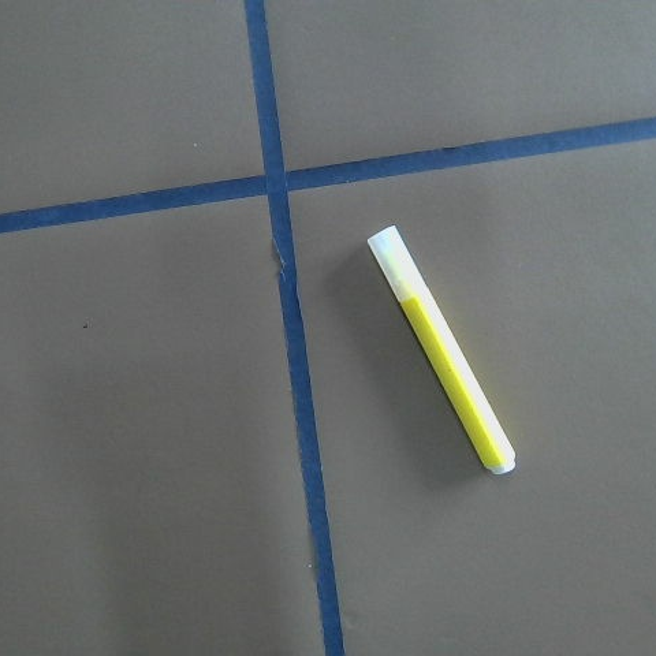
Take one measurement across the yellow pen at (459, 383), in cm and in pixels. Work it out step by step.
Real span ≈ 13.2 cm
Edge pixels: (380, 231), (506, 472)
Span in the image = √((506 − 380)² + (472 − 231)²) = 272 px
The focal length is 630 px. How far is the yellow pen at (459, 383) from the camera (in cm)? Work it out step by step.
Depth = focal length × real span ÷ span in the image = 630 × 13.2 ÷ 272 = 30.6 cm
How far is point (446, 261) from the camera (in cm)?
31.7
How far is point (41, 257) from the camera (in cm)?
33.3
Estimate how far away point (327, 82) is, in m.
0.319
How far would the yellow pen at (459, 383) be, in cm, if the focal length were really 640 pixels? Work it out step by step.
Depth = focal length × real span ÷ span in the image = 640 × 13.2 ÷ 272 = 31.1 cm
